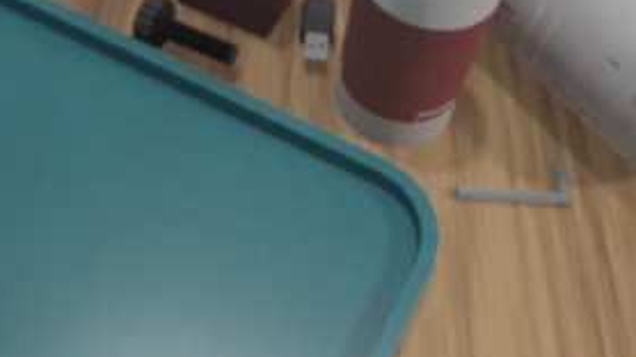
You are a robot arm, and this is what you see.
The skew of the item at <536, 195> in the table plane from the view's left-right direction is 2°.
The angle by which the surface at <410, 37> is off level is 90°.
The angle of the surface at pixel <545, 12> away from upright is 18°.
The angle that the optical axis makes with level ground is 59°.
